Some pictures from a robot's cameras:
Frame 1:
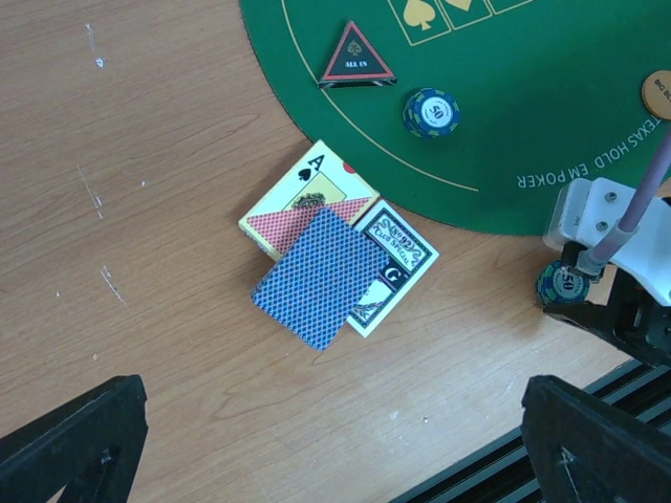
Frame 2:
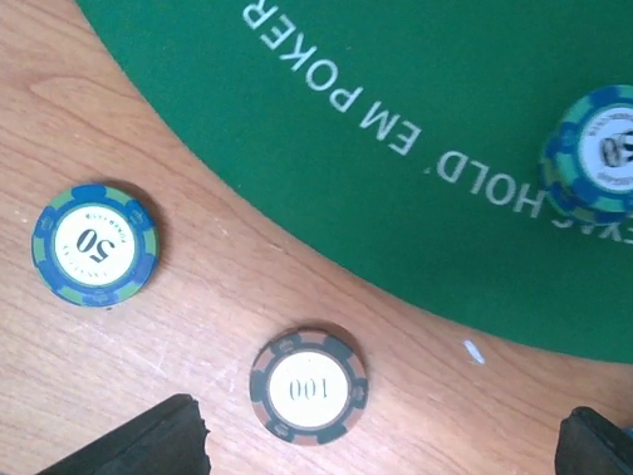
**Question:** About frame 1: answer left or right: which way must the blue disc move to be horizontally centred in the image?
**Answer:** left

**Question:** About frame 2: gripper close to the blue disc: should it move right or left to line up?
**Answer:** left

